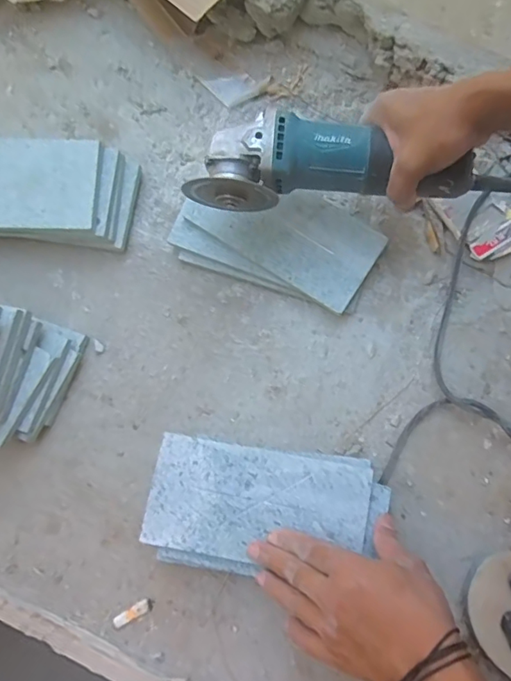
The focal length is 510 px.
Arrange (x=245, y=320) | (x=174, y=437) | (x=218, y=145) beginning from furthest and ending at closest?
(x=245, y=320)
(x=174, y=437)
(x=218, y=145)

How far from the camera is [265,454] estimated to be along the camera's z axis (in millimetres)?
478

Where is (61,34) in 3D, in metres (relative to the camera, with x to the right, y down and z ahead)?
(-0.229, -0.368, 0.628)

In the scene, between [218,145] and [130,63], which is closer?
[218,145]

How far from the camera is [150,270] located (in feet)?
1.886

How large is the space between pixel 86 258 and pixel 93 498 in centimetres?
25.6

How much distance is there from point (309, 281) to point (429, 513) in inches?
10.47

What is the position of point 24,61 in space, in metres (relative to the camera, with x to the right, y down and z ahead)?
(-0.269, -0.331, 0.628)

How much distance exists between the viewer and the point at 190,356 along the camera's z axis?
1.820ft

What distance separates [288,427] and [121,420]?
17.5 centimetres

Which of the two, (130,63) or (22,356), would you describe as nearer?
(22,356)

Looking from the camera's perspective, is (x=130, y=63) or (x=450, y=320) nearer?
(x=450, y=320)

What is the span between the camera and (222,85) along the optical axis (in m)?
0.591

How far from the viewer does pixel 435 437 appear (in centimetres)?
50.9

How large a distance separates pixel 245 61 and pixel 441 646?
611 mm

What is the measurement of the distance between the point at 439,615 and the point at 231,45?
614 millimetres

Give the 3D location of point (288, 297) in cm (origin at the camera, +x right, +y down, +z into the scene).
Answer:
(3.8, -4.7, 55.2)

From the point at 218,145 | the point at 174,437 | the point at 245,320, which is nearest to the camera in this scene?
the point at 218,145

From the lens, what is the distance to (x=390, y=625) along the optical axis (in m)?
0.358

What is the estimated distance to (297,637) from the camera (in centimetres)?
42.0

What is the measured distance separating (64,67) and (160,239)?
247mm

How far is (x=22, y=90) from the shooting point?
62.5cm

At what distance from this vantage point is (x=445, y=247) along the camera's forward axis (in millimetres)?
533
